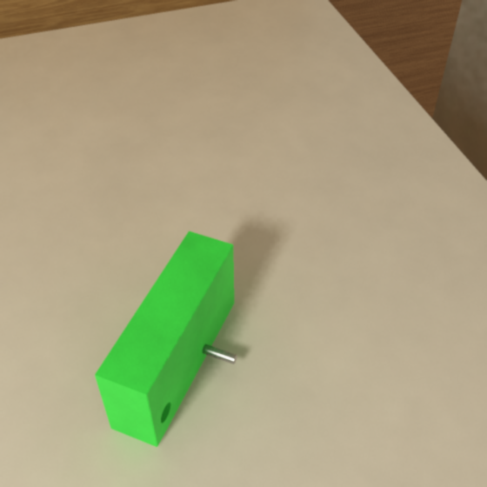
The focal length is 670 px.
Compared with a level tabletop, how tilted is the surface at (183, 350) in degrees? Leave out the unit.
90
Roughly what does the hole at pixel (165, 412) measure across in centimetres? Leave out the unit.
1.3
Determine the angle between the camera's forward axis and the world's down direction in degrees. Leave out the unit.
43
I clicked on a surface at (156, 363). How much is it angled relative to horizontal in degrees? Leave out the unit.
0
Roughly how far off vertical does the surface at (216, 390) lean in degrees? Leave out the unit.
90
